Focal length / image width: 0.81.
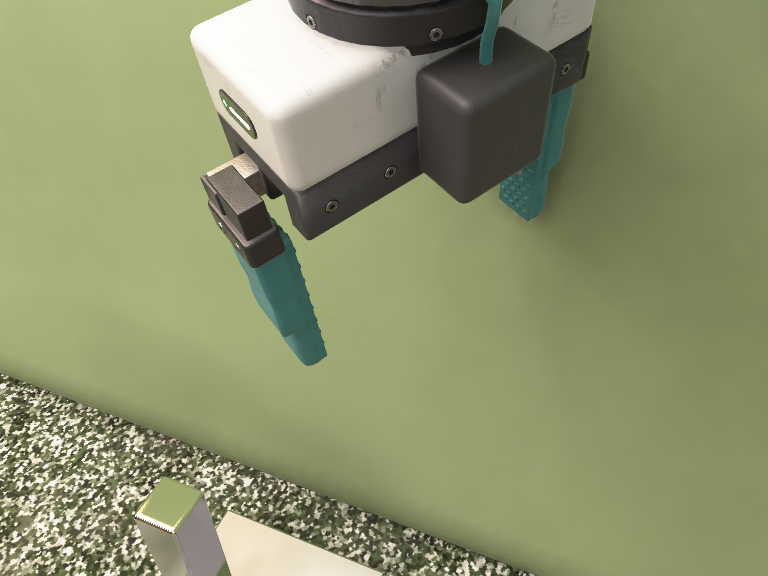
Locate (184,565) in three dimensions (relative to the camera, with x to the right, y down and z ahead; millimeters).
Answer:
(-121, 169, 383)

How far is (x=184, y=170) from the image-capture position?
38.5 cm

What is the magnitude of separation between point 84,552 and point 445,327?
37.7cm

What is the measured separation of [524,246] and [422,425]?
179 mm

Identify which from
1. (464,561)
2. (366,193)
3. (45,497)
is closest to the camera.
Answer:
(366,193)

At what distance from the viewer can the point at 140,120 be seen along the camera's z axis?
0.37 meters

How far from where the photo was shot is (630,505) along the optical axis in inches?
16.31

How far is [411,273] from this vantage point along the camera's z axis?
364mm

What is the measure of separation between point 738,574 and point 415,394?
24.2 cm

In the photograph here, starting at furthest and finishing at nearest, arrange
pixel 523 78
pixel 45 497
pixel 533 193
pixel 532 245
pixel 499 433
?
pixel 45 497 → pixel 499 433 → pixel 532 245 → pixel 533 193 → pixel 523 78

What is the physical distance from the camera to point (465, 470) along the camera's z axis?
1.514ft

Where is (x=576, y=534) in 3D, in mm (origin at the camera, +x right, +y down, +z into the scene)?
(140, 179, 457)

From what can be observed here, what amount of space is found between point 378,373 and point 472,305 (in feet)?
0.33

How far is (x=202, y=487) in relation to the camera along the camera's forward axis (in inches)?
22.51

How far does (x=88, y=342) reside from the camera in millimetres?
564

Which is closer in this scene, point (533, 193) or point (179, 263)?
point (533, 193)

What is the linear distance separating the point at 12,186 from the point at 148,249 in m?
0.12

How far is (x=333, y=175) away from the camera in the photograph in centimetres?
17.0

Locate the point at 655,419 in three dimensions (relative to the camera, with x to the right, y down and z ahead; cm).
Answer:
(15.5, 7.5, 36.0)

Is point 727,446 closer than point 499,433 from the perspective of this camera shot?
Yes

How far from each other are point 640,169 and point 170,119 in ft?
0.84

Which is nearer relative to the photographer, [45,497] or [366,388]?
[366,388]

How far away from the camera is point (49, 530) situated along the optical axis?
54.0cm
